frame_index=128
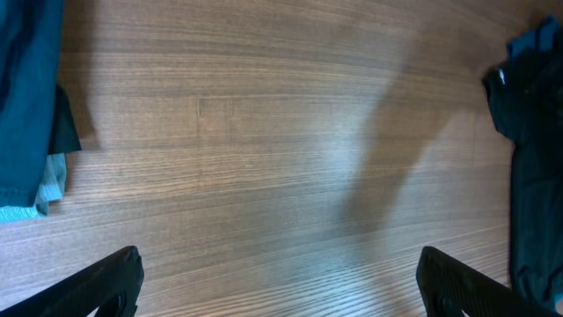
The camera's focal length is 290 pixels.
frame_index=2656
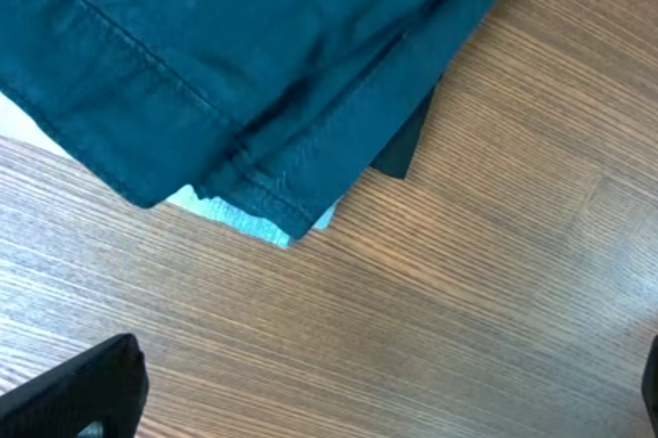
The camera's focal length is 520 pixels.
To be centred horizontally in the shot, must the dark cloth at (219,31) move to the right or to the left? right
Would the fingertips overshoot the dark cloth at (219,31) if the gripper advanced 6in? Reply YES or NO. YES
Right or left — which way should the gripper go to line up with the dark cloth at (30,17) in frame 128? left
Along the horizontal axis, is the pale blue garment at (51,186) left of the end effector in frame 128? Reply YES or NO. YES
